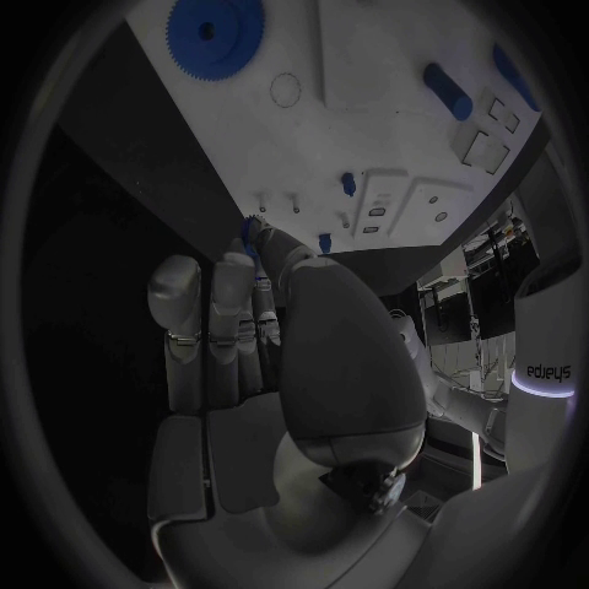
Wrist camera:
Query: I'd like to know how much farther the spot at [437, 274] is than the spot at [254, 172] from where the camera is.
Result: 916 millimetres
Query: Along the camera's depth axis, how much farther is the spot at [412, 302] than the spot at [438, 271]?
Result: 188 millimetres
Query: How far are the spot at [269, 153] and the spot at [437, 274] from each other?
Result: 1575 millimetres
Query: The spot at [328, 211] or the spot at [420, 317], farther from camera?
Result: The spot at [420, 317]
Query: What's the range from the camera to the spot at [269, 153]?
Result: 137 millimetres
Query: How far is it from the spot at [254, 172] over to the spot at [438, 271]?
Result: 1567 millimetres
